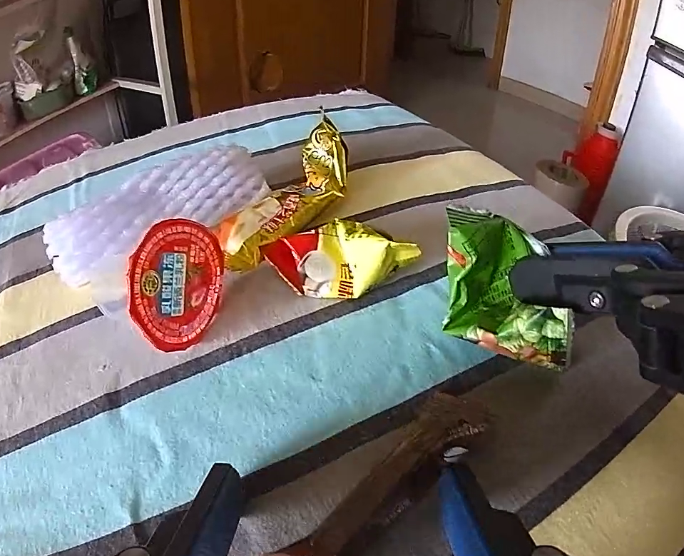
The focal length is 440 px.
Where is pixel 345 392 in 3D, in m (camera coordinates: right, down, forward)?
(0.001, 0.038, 0.142)

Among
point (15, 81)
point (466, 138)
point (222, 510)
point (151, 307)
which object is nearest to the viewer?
point (222, 510)

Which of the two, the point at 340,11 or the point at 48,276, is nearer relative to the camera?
the point at 48,276

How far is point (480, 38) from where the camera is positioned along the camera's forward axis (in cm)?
308.6

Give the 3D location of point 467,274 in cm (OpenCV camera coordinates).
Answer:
(4.0, -0.2, 13.6)

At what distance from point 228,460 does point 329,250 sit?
0.085 meters

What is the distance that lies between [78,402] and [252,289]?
8.4 cm

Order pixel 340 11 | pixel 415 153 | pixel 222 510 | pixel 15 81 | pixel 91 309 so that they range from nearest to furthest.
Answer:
pixel 222 510 < pixel 91 309 < pixel 415 153 < pixel 15 81 < pixel 340 11

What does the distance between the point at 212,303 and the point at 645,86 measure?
28.35 inches

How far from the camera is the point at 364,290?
171 mm

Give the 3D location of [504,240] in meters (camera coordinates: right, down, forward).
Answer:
(0.055, -0.014, 0.142)

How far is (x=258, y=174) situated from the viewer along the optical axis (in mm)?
213

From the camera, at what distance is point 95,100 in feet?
3.285

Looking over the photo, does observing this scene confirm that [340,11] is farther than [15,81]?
Yes

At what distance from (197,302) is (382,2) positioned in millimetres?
1489

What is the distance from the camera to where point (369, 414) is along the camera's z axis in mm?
136

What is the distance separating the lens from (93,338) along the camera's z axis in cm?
15.7

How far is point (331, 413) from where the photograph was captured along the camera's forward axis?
136 mm

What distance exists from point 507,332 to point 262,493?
89 millimetres

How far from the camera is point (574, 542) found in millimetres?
100

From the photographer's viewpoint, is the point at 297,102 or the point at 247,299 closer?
the point at 247,299

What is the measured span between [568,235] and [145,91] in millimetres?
964

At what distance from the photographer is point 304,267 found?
6.61 inches
